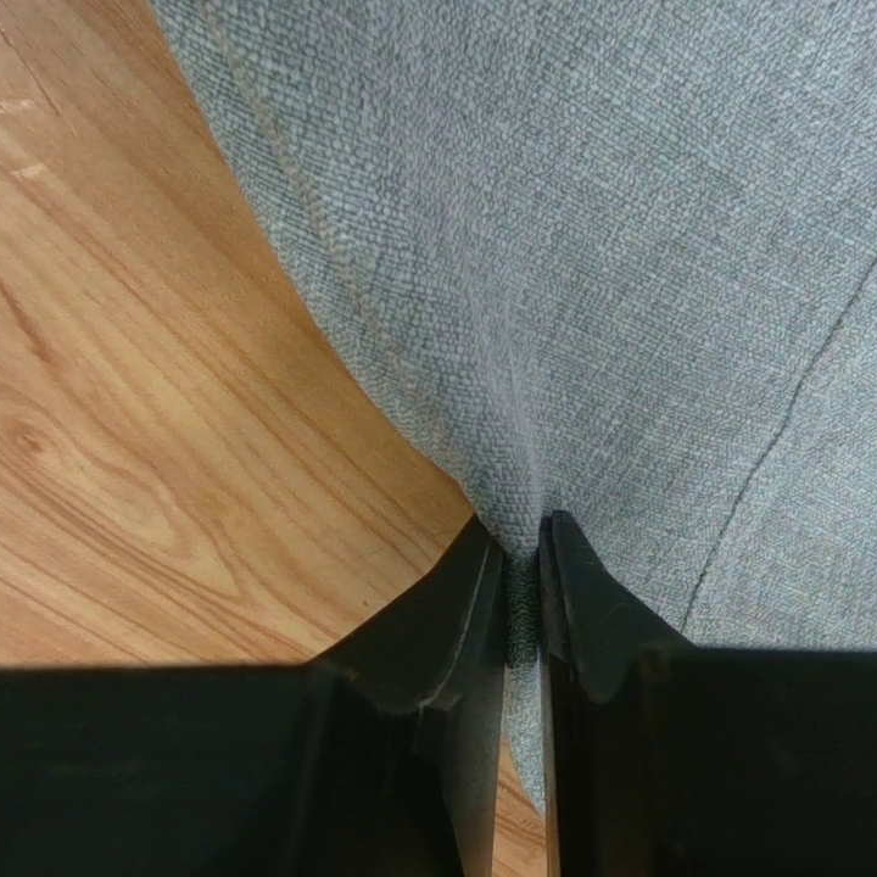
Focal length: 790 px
L/R offset to the plain grey fabric napkin at (809, 284) from the tips? Give it in mm. No need to be exact.
Answer: 55mm right
Is the gripper going to be short of the plain grey fabric napkin at (809, 284) even after moving 70mm in the direction it points?
Answer: no
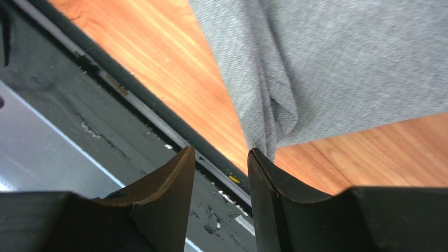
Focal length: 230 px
L/R offset to the cloth at (333, 65) from the tips? Give it in mm. No need to be exact.
Answer: 67mm right
